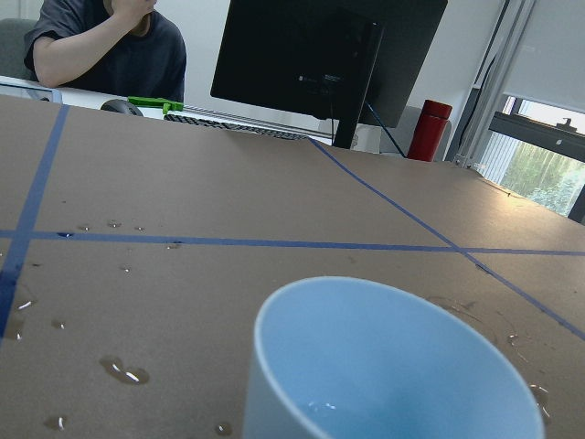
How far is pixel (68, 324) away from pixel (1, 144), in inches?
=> 11.3 in
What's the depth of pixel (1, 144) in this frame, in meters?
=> 0.408 m
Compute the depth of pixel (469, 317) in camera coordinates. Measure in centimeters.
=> 32.0 cm
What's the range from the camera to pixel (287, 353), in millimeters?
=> 173 mm
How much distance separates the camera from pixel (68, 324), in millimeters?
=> 213 mm
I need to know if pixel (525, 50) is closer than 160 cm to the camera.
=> Yes
